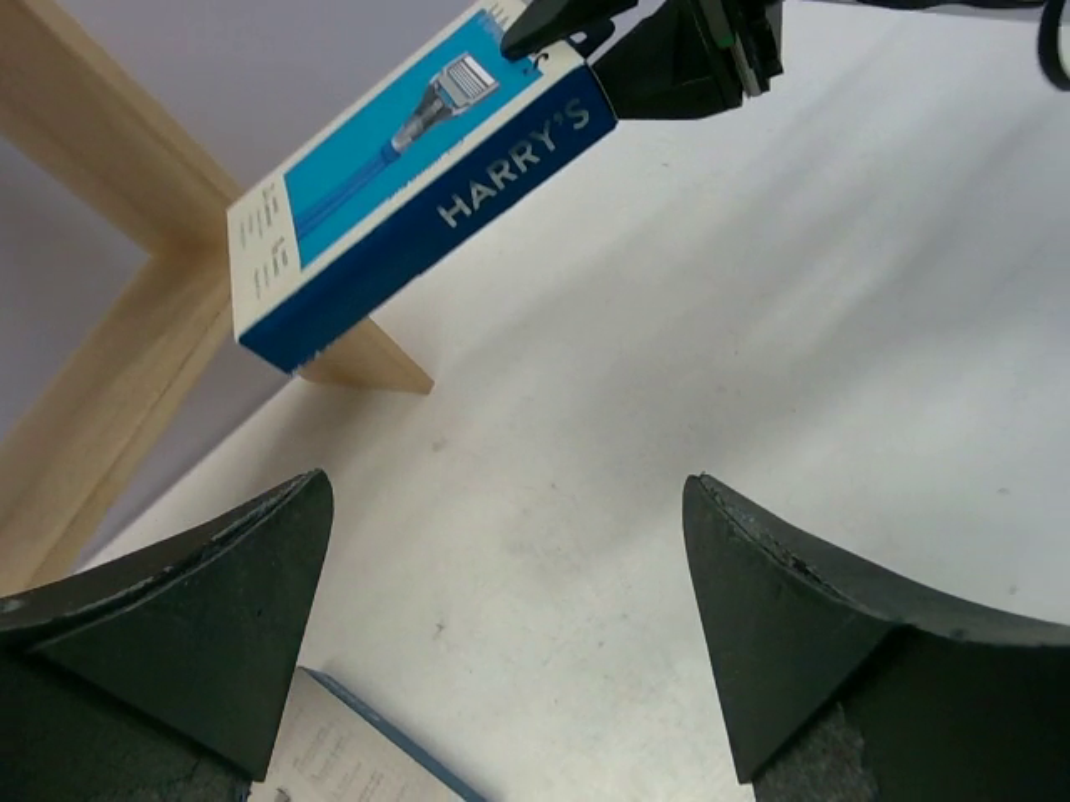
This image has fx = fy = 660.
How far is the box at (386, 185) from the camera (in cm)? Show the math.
True size ≈ 18.7 cm
Opposite edges: (233, 303), (569, 47)
Apparent size = √((569 − 233)² + (303 − 47)²) = 422 px
Distance = focal length × true size / apparent size = 660 × 18.7 / 422 = 29.2 cm
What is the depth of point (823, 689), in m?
0.08
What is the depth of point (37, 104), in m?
0.45
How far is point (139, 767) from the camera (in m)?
0.08
